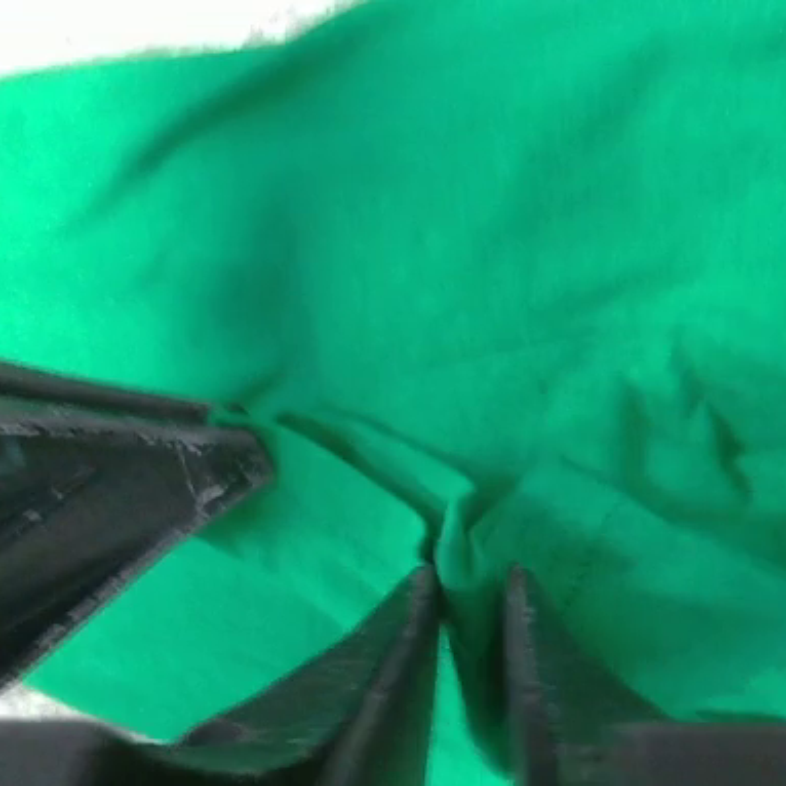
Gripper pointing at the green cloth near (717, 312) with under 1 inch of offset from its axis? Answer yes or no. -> no
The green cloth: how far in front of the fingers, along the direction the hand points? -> approx. 1.8 inches
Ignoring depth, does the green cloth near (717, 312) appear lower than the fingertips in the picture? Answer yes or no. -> no
